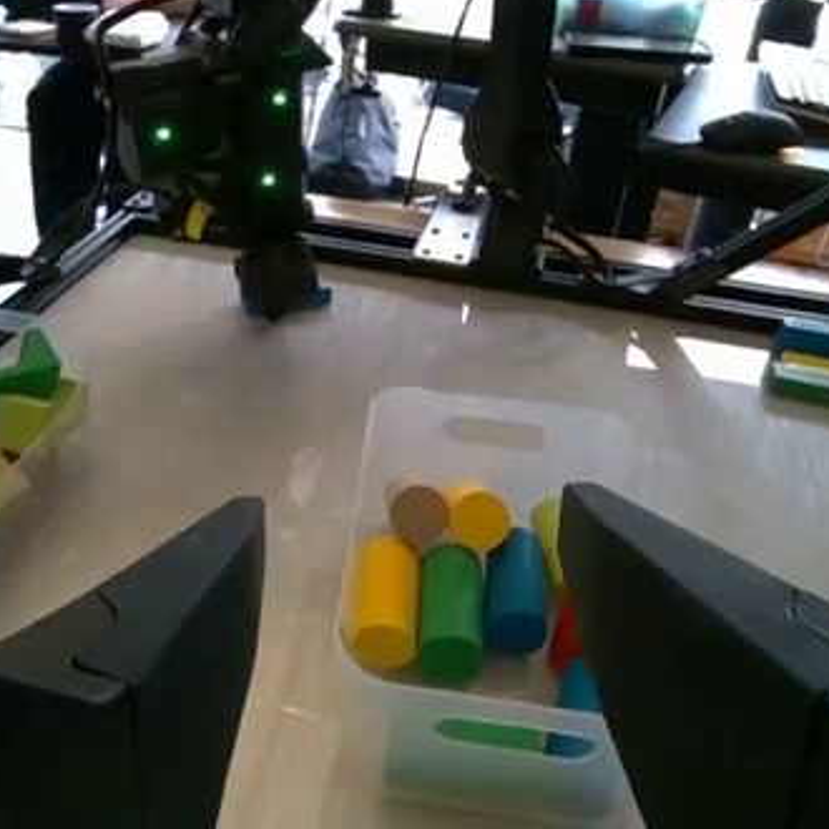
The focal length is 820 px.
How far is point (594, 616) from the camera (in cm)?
9.4
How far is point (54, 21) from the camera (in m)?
2.063
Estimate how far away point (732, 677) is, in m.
0.067
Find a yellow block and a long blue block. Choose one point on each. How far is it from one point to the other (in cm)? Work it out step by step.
Yellow block: at (383, 616), depth ≈ 37.0 cm
Long blue block: at (516, 566), depth ≈ 39.7 cm
Offset across the image ≈ 6.9 cm
Depth offset = 39.7 − 37.0 = 2.7 cm
Distance = √(offset across the image² + depth offset²) = √(6.9² + 2.7²) = 7.4 cm
